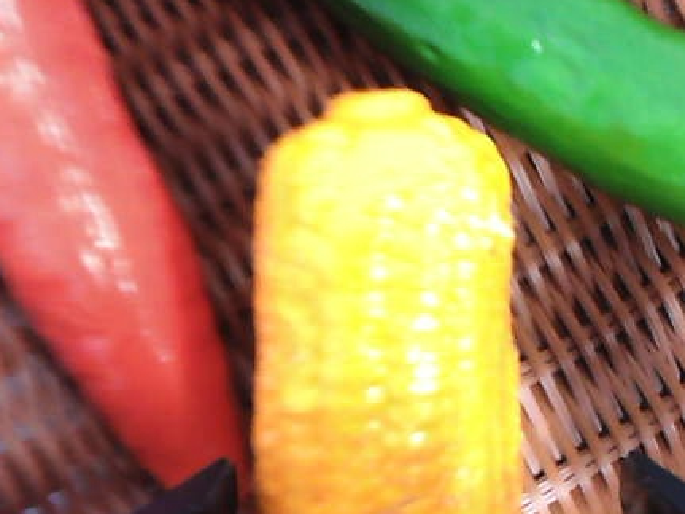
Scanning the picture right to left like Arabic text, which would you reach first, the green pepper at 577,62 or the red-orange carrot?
The green pepper
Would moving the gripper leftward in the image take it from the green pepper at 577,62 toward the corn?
Yes
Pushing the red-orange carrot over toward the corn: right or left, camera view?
Right
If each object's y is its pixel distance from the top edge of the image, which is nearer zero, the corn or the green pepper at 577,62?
The green pepper
